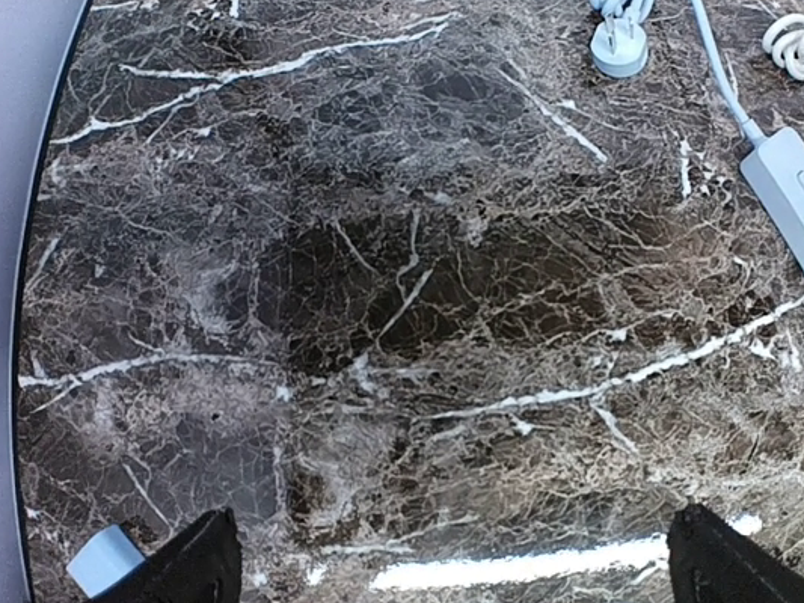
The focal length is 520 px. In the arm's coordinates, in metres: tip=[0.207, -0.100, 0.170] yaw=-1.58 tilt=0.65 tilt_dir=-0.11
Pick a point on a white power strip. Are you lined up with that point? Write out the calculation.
White power strip: pixel (785, 175)
Spot straight below the gripper: (434, 452)
Offset right in the picture ≈ 0.213 m
Offset up in the picture ≈ 0.146 m
Picture right, in the arm's axes = (cos(yaw), sin(yaw)) = (cos(-1.58), sin(-1.58)) = (-0.009, -1.000)
Picture up, in the arm's axes = (-sin(yaw), cos(yaw)) = (1.000, -0.009)
Move = offset right · picture right + offset up · picture up = 0.213 · (-0.009, -1.000) + 0.146 · (1.000, -0.009) = (0.144, -0.214) m
Goal = tip + move = (0.207, -0.100) + (0.144, -0.214) = (0.351, -0.314) m
Length of the move = √(0.144² + (-0.214)²) = 0.258 m
Lined up (within 0.02 m)? 0.258 ≥ 0.02, so no
